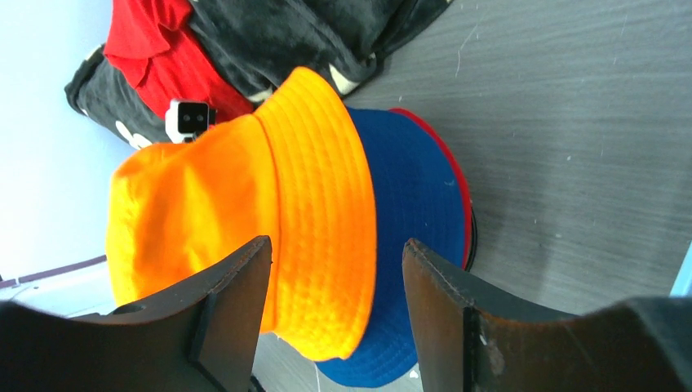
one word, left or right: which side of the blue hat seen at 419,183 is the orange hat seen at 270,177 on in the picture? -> left
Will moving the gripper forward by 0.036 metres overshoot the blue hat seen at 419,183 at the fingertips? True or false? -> false
